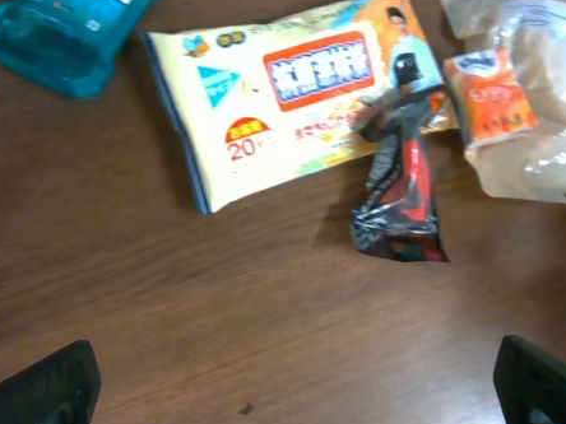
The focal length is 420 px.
<question>How far back from the lens is the point at 250,66 in centimetres? Round it. Don't use digits.</question>
<answer>twenty-nine centimetres</answer>
<question>Figure out whether the point at 442,127 or the point at 344,401 is nearer the camera.</question>
<answer>the point at 344,401</answer>
<question>Checking: how far is the point at 402,285 from my camera right now in centimetres? Round it. Don't use digits.</question>
<answer>thirty-one centimetres</answer>
<question>From the camera, how far is the point at 562,126 in centimetres? Round it. Don't use digits.</question>
<answer>thirty-two centimetres</answer>
<question>Give me the direct distance from the point at 562,126 to the point at 442,127. Use centimetres. Round it. Don't use digits.</question>
<answer>ten centimetres</answer>
<question>Looking at this photo, what's the depth of the point at 469,116 in centimetres? Round it. Don't use digits.</question>
<answer>thirty-one centimetres</answer>
<question>Compute the depth of the point at 19,27 in camera coordinates. Use centimetres. Round it. Don't use digits.</question>
<answer>twenty-eight centimetres</answer>
<question>The point at 469,116 is how far from the point at 344,401 in centimetres? Round it. Don't use digits.</question>
<answer>twenty-three centimetres</answer>
